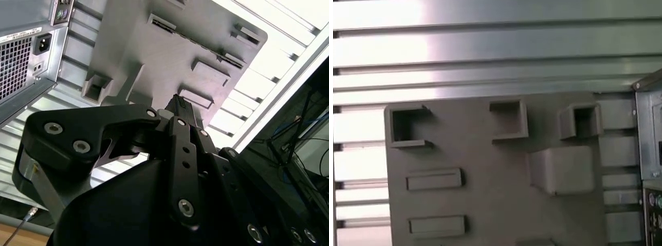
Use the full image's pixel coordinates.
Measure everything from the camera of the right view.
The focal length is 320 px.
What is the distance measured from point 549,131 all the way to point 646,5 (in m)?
0.175

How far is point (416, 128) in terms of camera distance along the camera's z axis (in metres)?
0.325

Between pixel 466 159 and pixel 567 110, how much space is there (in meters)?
0.110

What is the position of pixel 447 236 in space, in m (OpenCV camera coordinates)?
(-0.048, 0.109, 0.300)

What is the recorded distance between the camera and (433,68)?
0.339 metres

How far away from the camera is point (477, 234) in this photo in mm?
313

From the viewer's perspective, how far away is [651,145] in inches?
12.85

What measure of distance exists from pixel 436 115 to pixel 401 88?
1.93 inches

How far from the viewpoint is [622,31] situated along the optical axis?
1.156 ft

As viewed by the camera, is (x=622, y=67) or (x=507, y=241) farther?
(x=622, y=67)

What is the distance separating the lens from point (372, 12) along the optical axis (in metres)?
0.343

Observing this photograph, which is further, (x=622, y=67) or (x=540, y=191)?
(x=622, y=67)

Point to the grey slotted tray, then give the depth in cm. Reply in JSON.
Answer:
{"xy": [491, 195], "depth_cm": 31.9}

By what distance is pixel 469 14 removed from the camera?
0.347m

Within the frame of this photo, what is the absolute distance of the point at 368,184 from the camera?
32.2 cm

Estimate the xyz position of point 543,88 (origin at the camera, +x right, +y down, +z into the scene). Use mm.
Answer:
(48, -36, 341)

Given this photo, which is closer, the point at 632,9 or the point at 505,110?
the point at 505,110

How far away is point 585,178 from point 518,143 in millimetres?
143
